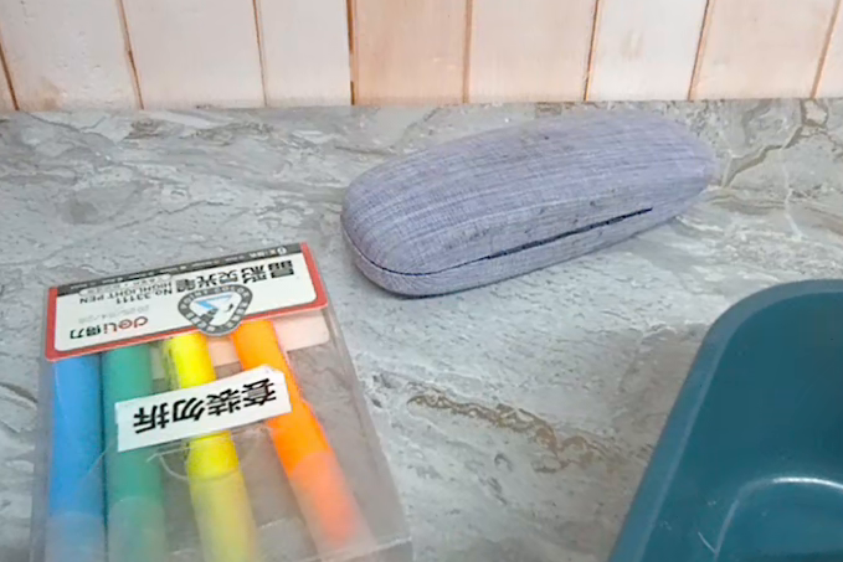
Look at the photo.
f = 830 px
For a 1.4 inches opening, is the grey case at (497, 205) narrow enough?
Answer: no
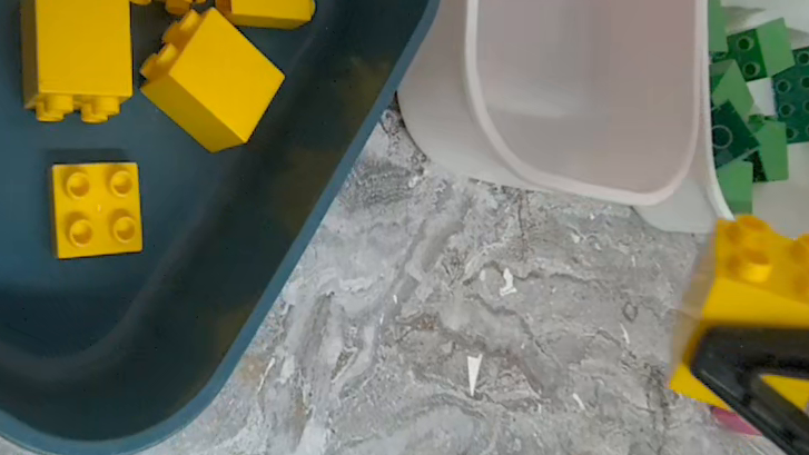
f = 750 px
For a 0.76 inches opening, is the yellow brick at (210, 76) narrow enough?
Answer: no
